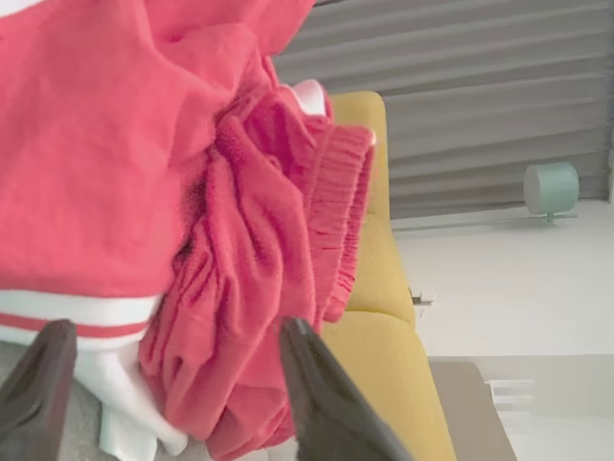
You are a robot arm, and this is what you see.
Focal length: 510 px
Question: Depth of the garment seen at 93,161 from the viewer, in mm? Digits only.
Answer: 120

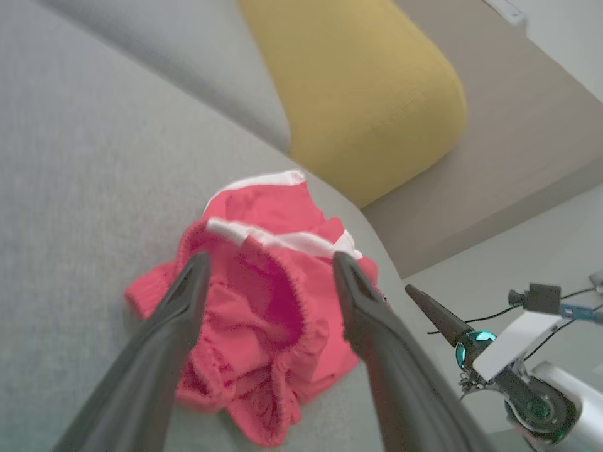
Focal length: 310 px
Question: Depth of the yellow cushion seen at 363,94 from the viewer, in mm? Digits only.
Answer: 659

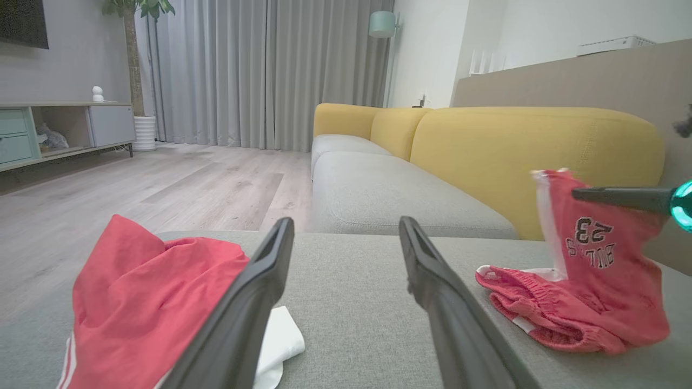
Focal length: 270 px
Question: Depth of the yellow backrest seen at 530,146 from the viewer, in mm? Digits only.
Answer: 779

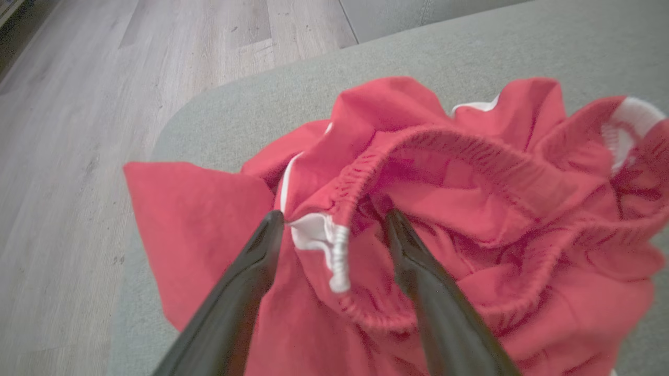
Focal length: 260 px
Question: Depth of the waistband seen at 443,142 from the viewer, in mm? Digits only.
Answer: 93

